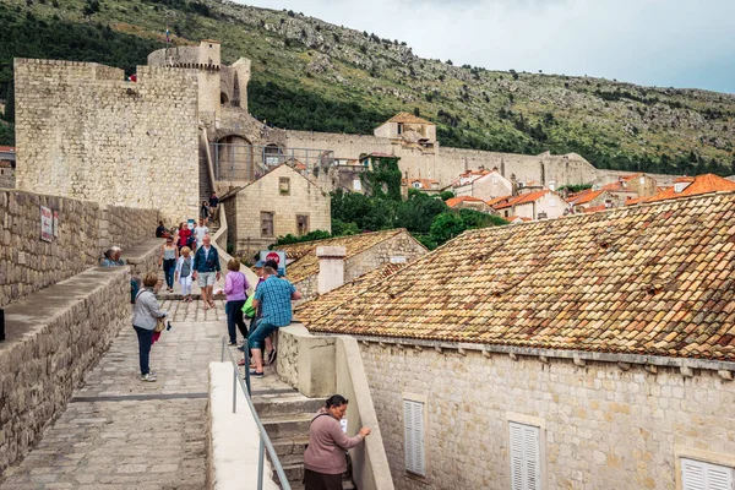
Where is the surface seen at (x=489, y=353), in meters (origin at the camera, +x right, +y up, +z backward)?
(1.96, -1.75, -12.03)

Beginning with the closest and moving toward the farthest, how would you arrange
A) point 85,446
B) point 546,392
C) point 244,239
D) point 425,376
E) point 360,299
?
1. point 85,446
2. point 546,392
3. point 425,376
4. point 360,299
5. point 244,239

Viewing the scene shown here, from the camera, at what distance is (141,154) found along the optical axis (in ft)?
88.1

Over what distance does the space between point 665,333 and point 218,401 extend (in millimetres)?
6321

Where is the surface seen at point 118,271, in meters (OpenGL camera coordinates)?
(-4.25, -0.45, -12.72)

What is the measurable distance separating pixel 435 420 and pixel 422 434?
42 cm

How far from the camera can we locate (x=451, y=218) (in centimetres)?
4319

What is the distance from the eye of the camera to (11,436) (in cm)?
579

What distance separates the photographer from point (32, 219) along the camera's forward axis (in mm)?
8391

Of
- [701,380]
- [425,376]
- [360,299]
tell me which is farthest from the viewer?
[360,299]

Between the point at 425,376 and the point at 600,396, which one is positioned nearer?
the point at 600,396

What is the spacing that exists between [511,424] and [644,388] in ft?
8.29

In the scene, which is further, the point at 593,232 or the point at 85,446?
the point at 593,232

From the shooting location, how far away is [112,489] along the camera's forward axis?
5680 mm

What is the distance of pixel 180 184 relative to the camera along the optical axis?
88.9 feet

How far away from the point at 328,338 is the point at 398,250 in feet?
51.4

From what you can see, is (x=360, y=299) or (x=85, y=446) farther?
(x=360, y=299)

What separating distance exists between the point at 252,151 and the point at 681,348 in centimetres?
3973

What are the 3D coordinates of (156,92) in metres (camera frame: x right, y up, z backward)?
(-7.61, 5.49, -26.89)

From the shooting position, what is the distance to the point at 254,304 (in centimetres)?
975

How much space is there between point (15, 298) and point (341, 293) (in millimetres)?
11602

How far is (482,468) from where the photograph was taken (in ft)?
40.1

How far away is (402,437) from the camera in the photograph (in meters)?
13.9
